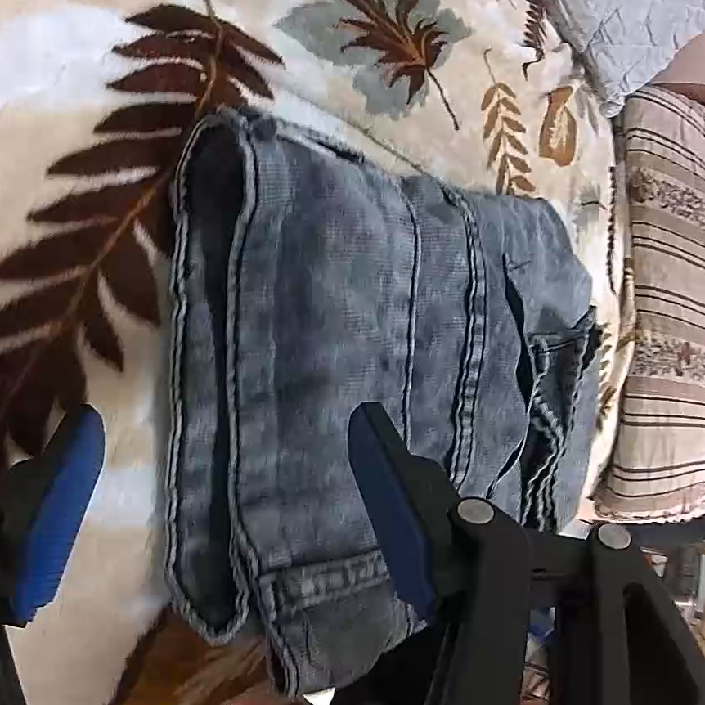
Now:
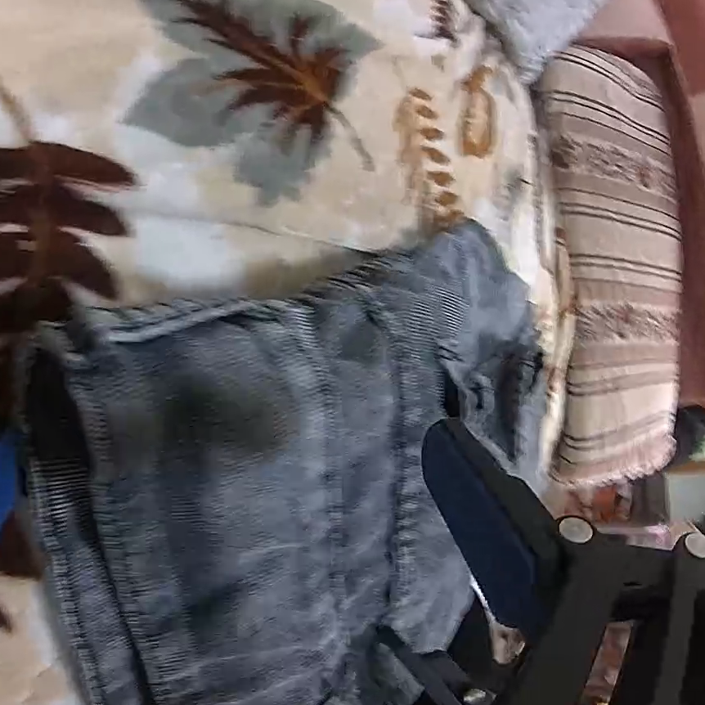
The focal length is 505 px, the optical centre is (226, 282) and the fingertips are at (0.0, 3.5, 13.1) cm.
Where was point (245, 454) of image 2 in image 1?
[348, 240]
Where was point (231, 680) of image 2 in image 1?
[300, 487]
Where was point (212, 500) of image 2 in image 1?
[318, 275]
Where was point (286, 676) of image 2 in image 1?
[349, 502]
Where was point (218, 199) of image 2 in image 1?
[339, 97]
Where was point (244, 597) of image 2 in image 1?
[329, 389]
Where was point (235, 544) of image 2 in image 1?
[331, 329]
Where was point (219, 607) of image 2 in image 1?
[307, 392]
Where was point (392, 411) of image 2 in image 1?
[463, 275]
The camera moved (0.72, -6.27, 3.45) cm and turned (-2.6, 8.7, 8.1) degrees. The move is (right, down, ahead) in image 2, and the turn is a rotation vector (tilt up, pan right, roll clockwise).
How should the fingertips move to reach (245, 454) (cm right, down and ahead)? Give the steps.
Match in image 1: (348, 240)
Lens distortion: small
Without the rotation = (348, 240) rotated by (2.6, -8.7, -8.1) degrees = (261, 207)
Disparity in y = 207 - 454 = -247 px
Pixels from centre = 207 - 282 = -75 px
Depth = (focal length · move down - pixels from centre · move ahead) / disparity = (505 · (-6.27) - (-75) · 3.45) / (-247) = (-3166.35 - (-258.75)) / (-247) = -2907.6 / (-247) = 11.8 cm
Right of the camera ≈ 0.5 cm
Down from the camera ≈ 4.2 cm
Offset = (right, down, depth) - fingertips = (0.5, 4.2, 11.8) - (0.0, 3.5, 13.1) = (0.5, 0.7, -1.3) cm
If I closed now, would that point be between the fingertips? yes
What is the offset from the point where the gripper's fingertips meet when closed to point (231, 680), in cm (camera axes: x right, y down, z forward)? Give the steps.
Match in image 1: (300, 487)
Lens distortion: too large to triangulate
Depth ≈ 11.3 cm
Right of the camera ≈ 0.2 cm
Down from the camera ≈ 11.6 cm
Offset = (right, down, depth) - fingertips = (0.2, 11.6, 11.3) - (0.0, 3.5, 13.1) = (0.2, 8.1, -1.8) cm
If I closed now, would that point be between the fingertips? no
